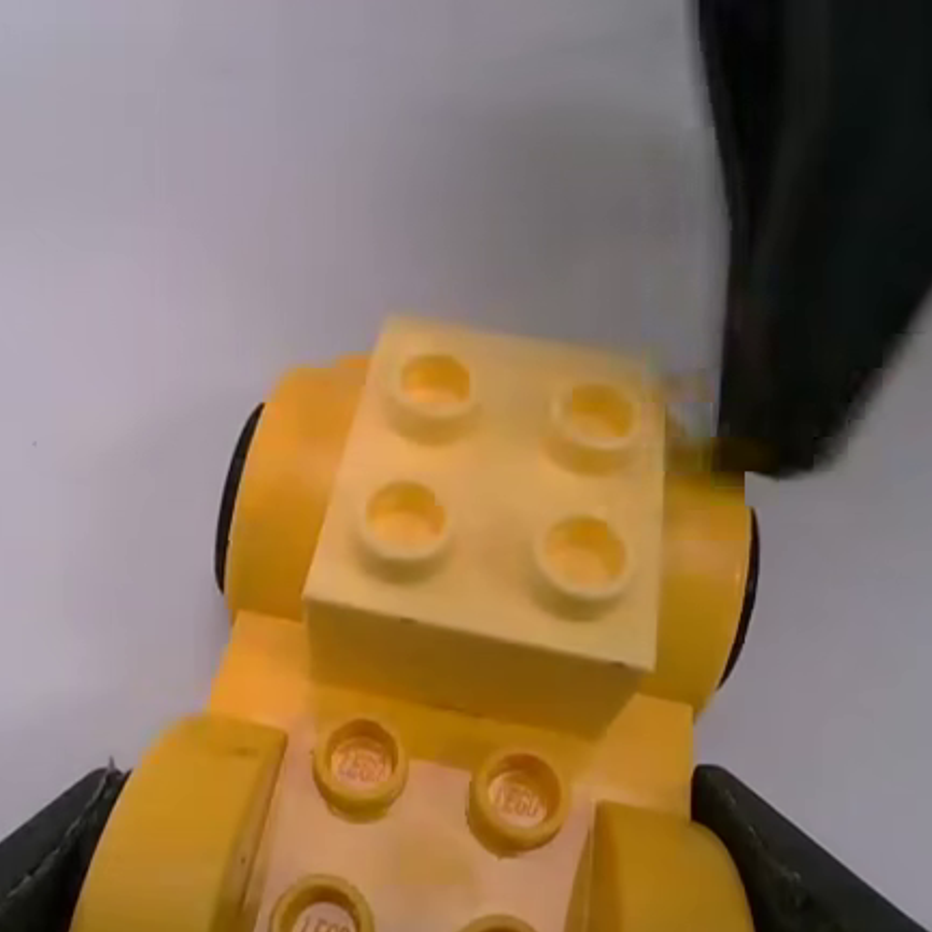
### check: width of the pale block located at (485, 506) < 50 mm? (Y/N)
Y

### How far does the pale block located at (485, 506) lie from the point of view of this shot? Tell me briefly.
The pale block located at (485, 506) sits about 76 mm away.

